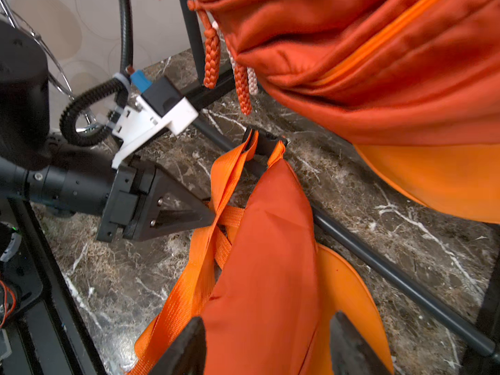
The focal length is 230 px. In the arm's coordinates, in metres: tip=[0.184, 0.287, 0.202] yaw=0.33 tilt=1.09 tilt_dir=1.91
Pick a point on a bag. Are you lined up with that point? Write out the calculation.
Bag: at (285, 283)
Where the gripper would land, going straight down: (269, 351)
Offset right in the picture ≈ 0.017 m
Offset up in the picture ≈ 0.055 m
Picture right, in the arm's axes = (cos(yaw), sin(yaw)) = (cos(0.33), sin(0.33)) = (0.946, 0.324)
Picture up, in the arm's axes = (-sin(yaw), cos(yaw)) = (-0.324, 0.946)
Move = offset right × picture right + offset up × picture up = 0.017 × (0.946, 0.324) + 0.055 × (-0.324, 0.946) = (-0.002, 0.058) m
Target = tip + move = (0.184, 0.287) + (-0.002, 0.058) = (0.182, 0.345) m
Distance to move = √((-0.002)² + 0.058²) = 0.058 m
Lined up (within 0.02 m)? 0.058 ≥ 0.02, so no
